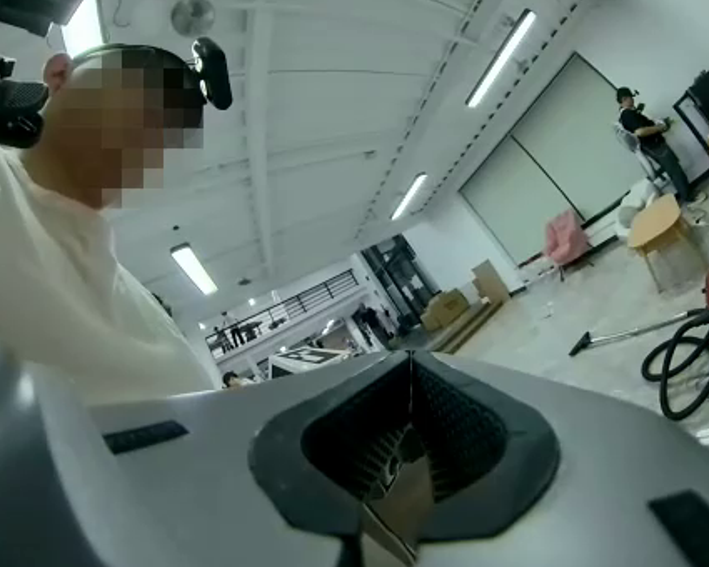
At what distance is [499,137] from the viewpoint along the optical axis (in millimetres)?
3446

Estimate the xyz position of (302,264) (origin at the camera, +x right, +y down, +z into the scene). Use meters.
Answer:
(-0.933, -0.329, 4.600)

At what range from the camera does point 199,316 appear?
405.6 centimetres

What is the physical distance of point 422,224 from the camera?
5.966 metres

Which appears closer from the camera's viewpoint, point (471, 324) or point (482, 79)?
point (482, 79)

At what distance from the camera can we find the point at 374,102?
2.067 m

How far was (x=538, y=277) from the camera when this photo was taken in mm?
3896

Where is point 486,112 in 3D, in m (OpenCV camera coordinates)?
(2.061, -2.733, 3.074)

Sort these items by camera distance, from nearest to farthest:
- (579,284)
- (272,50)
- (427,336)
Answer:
(272,50), (579,284), (427,336)

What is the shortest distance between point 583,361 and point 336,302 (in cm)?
490.7

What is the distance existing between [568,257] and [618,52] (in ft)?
10.228

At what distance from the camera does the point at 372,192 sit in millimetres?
3779

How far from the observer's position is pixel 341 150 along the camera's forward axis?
254.5 cm

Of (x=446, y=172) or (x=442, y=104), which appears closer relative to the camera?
(x=442, y=104)

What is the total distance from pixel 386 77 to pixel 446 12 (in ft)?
2.668

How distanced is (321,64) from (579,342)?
3047 mm

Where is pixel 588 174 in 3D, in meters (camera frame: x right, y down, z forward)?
(3.591, -1.571, 2.602)

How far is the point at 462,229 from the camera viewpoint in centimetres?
522.6

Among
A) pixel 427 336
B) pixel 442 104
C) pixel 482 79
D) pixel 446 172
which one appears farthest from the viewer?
pixel 427 336

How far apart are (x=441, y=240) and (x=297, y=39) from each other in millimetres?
5418

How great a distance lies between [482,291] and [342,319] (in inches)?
131.82

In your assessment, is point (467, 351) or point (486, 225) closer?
point (467, 351)

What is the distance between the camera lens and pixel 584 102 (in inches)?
81.39
